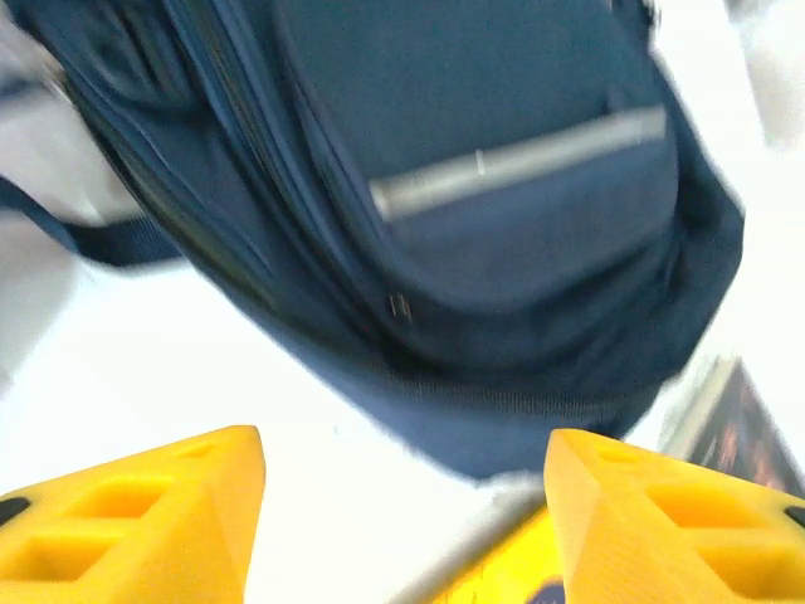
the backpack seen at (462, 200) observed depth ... 7in.
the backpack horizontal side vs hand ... Right.
